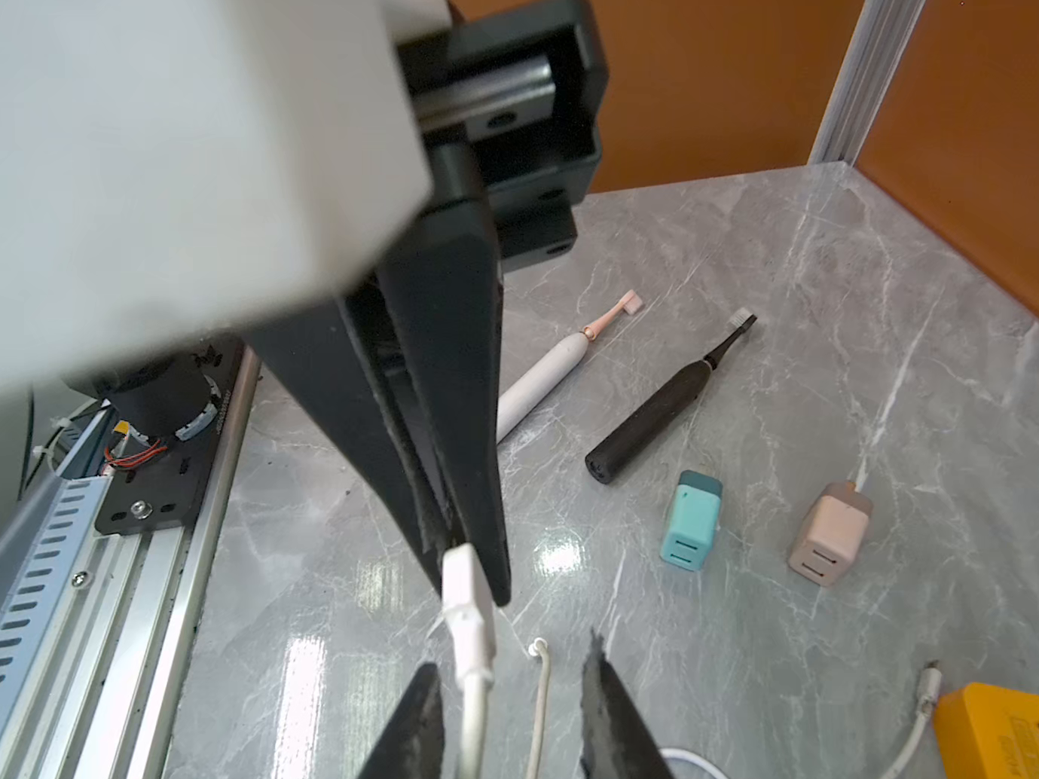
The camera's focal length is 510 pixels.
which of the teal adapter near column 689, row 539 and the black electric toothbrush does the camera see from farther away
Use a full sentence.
Of the teal adapter near column 689, row 539 and the black electric toothbrush, the more distant from the viewpoint is the black electric toothbrush.

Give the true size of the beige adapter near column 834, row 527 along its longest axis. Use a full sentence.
Along its longest axis, the beige adapter near column 834, row 527 measures 0.061 metres.

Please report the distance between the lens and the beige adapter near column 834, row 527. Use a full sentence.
As far as I can tell, the beige adapter near column 834, row 527 is 0.300 metres from the camera.

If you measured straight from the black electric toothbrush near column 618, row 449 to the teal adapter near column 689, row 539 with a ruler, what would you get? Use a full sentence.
As the crow flies, the black electric toothbrush near column 618, row 449 to the teal adapter near column 689, row 539 is 0.083 metres.

